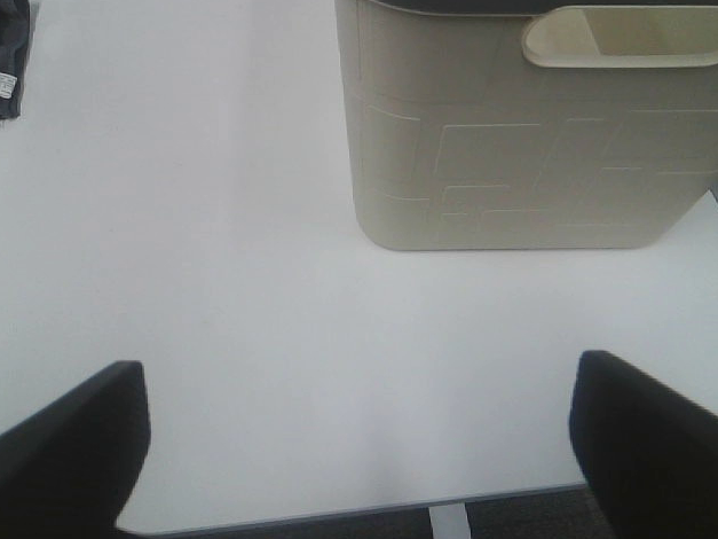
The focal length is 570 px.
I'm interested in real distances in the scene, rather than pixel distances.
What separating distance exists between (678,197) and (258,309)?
258 millimetres

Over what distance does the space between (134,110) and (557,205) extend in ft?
1.10

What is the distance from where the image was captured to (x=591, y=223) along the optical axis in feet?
1.16

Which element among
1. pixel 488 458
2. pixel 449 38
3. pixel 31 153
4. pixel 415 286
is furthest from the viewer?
pixel 31 153

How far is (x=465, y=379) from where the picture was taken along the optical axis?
1.136ft

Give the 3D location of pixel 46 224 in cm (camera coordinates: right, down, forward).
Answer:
(-21.9, -3.2, 40.3)

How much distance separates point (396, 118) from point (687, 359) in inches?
9.32

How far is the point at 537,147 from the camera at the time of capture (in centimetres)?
28.2

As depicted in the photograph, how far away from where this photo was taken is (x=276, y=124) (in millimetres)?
452

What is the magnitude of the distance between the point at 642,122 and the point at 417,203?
12.0 centimetres

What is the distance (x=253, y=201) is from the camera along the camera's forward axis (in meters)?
0.41

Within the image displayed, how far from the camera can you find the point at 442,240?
370 mm

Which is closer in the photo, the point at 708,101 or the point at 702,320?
the point at 708,101

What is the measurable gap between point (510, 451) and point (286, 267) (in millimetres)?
178

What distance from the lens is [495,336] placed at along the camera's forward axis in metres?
0.36

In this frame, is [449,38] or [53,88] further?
[53,88]

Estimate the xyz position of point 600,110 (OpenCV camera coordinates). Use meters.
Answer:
(0.109, -0.071, 0.258)

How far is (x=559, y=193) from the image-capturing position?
321 millimetres

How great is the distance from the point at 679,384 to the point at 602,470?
277mm

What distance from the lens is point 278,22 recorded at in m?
0.52

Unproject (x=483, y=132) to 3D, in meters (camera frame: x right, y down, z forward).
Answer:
(0.059, -0.065, 0.271)

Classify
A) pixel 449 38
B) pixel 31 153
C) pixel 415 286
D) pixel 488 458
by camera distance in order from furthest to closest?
1. pixel 31 153
2. pixel 415 286
3. pixel 488 458
4. pixel 449 38

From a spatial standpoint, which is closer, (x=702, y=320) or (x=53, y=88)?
(x=702, y=320)
